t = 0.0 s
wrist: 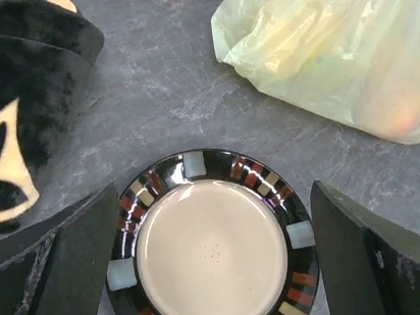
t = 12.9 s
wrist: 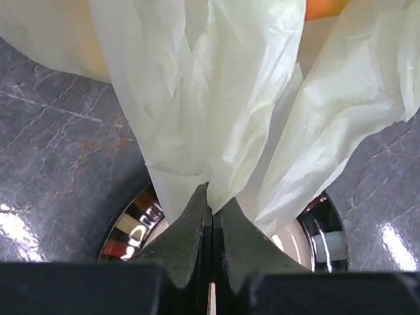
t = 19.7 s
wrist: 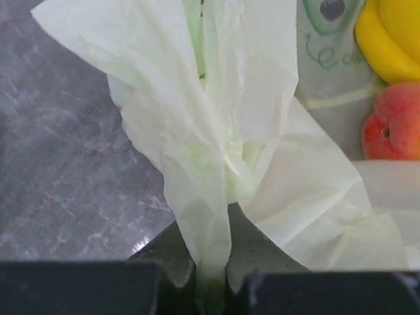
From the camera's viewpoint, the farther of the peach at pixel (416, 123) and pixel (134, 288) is the peach at pixel (416, 123).
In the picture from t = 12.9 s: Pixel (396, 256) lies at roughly 41.3 centimetres from the camera.
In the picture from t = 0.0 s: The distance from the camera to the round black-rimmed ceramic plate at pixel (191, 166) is 44.1 centimetres.
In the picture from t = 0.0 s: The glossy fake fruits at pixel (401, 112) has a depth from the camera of 47.6 centimetres.
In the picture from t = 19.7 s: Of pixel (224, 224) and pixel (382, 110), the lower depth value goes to pixel (224, 224).
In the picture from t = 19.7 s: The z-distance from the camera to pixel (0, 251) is 34.6 centimetres.
